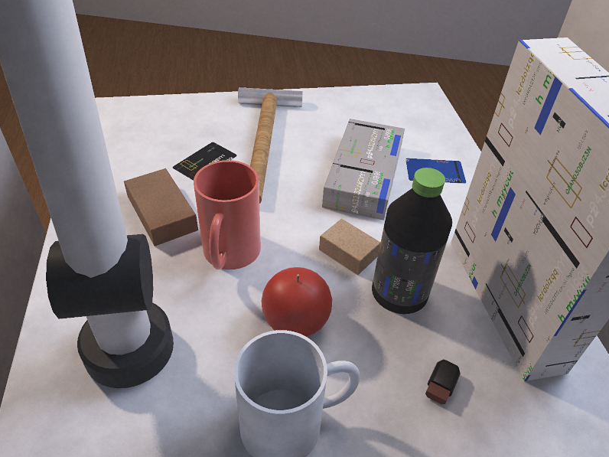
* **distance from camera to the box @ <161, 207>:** 69.2 centimeters
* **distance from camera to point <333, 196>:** 72.6 centimeters
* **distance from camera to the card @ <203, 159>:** 81.2 centimeters
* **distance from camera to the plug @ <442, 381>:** 54.5 centimeters
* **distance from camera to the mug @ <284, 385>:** 53.7 centimeters
